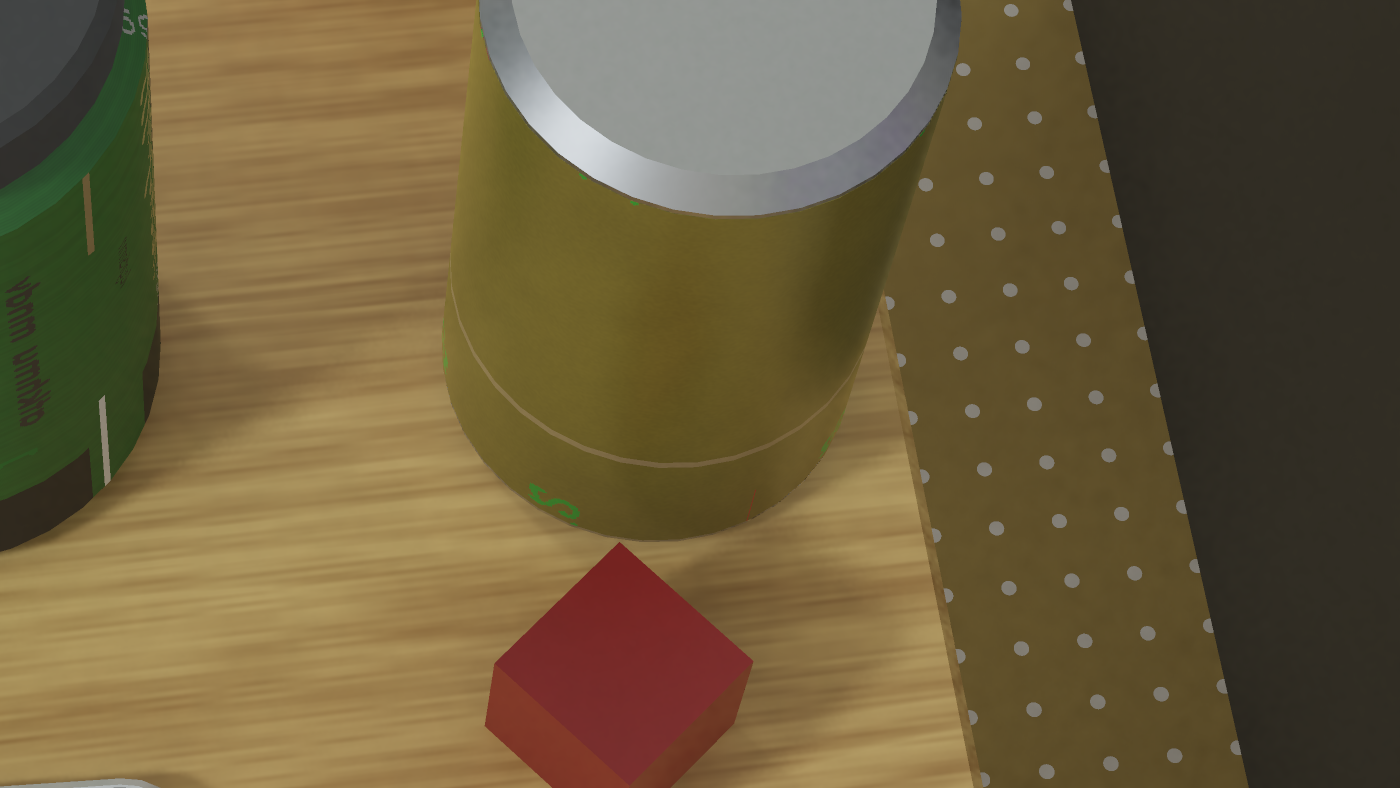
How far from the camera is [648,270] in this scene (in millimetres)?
575

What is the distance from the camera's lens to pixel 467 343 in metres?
0.640

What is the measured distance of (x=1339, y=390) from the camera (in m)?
1.442

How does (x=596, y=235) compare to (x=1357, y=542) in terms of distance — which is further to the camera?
(x=1357, y=542)

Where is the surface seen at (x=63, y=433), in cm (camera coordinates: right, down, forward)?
(-9.4, 0.6, 62.3)

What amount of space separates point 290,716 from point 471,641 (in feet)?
0.101

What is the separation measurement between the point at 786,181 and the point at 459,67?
0.151 metres

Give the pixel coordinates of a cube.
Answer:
[617,683]

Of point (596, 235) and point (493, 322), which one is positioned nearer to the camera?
point (596, 235)

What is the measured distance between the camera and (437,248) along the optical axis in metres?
0.683

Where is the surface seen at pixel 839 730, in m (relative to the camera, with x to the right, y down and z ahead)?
(0.022, 0.052, 0.656)

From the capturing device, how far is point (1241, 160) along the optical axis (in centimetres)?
152.7

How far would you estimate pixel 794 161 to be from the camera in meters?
0.558

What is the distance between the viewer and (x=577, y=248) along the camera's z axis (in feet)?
1.897

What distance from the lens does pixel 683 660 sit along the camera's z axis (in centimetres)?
62.9

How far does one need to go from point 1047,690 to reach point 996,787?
0.148 feet
